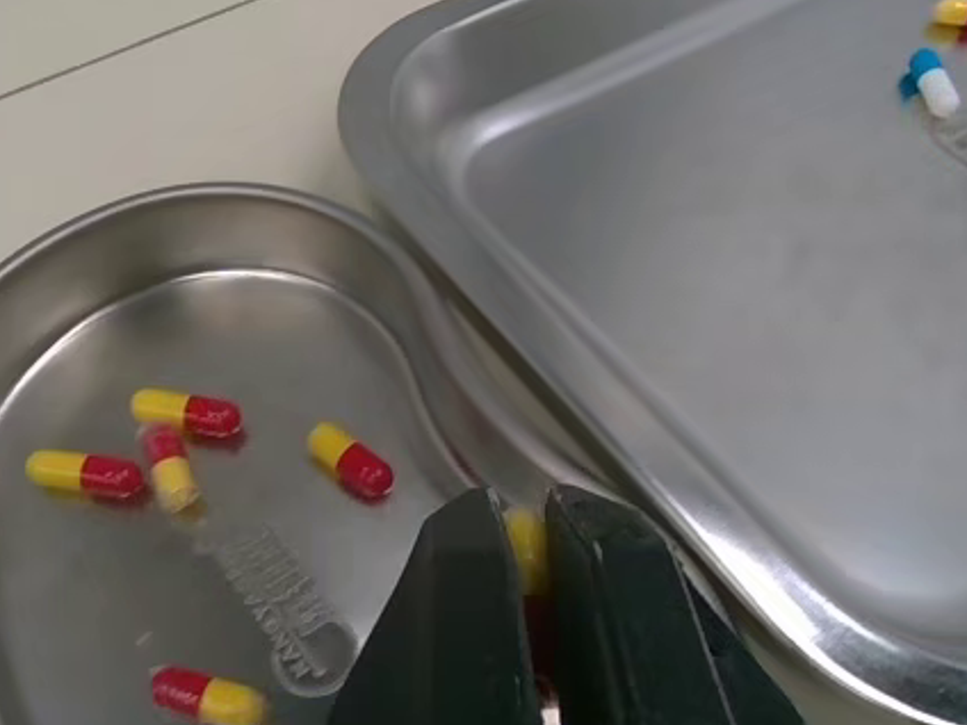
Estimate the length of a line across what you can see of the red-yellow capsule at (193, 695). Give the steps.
Actual span ~ 2.0 cm
Edge pixels: (154, 682), (266, 719)
Span in the image = sqrt((266 - 154)**2 + (719 - 682)**2) = 118 px
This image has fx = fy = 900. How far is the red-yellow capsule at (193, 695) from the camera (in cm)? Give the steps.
Distance from the camera = focal length * actual span / span in the image = 900 * 2.0 / 118 = 15.3 cm
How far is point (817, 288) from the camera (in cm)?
20.9
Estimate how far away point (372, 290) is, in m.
0.193
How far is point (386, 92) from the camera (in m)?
0.208
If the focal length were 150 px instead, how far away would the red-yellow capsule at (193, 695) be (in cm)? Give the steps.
Distance from the camera = focal length * actual span / span in the image = 150 * 2.0 / 118 = 2.5 cm
